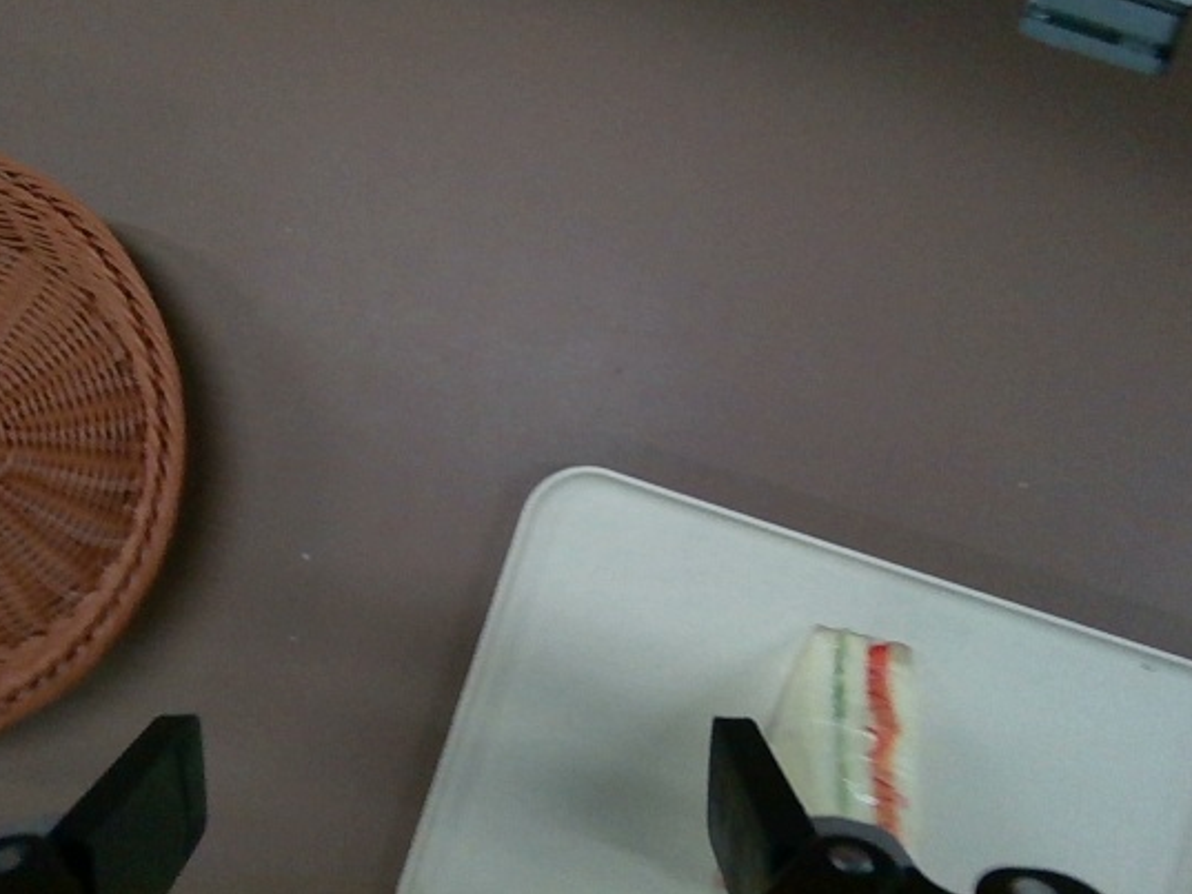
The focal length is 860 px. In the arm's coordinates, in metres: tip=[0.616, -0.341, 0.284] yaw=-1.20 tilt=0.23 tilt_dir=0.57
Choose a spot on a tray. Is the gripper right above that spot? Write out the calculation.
Tray: pixel (631, 664)
Going straight down, the gripper lands at: (527, 585)
Offset right in the image ≈ 0.053 m
Offset up in the image ≈ -0.040 m
Image right, in the arm's axes = (cos(yaw), sin(yaw)) = (cos(-1.20), sin(-1.20)) = (0.362, -0.932)
Image up, in the arm's axes = (-sin(yaw), cos(yaw)) = (0.932, 0.362)
Move = offset right × image right + offset up × image up = 0.053 × (0.362, -0.932) + (-0.040) × (0.932, 0.362) = (-0.018, -0.064) m
Target = tip + move = (0.616, -0.341) + (-0.018, -0.064) = (0.598, -0.405) m
Length of the move = √((-0.018)² + (-0.064)²) = 0.066 m
Lined up (within 0.02 m)? 0.066 ≥ 0.02, so no
